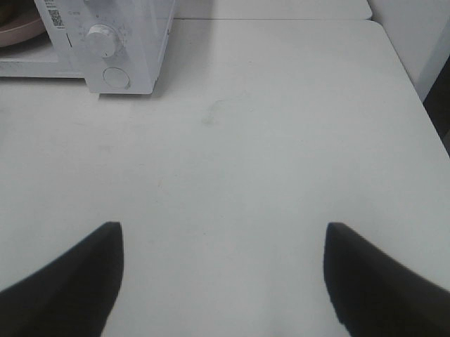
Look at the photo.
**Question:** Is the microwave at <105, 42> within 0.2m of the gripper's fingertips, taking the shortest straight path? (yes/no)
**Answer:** No.

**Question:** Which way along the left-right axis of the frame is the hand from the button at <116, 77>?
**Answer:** Right.

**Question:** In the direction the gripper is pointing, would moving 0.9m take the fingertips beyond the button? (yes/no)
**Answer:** Yes.

